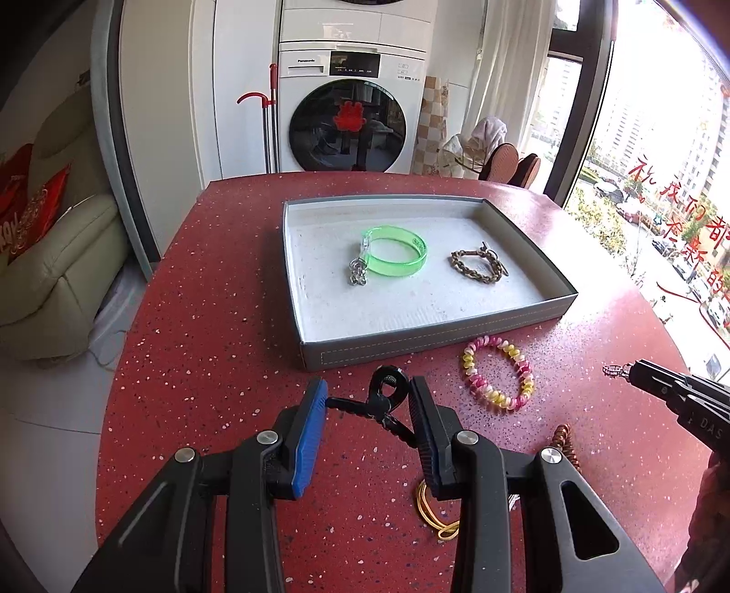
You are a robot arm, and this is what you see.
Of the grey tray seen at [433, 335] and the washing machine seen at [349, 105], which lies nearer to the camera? The grey tray is closer to the camera.
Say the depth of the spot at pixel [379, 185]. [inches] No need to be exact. Around 17 in.
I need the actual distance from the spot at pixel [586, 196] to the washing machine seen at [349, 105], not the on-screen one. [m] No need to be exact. Approximately 4.72 m.
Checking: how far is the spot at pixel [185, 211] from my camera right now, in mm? I'd estimate 794 mm.
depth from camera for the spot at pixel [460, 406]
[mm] Approximately 194 mm.
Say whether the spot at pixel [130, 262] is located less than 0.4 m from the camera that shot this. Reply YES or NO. NO
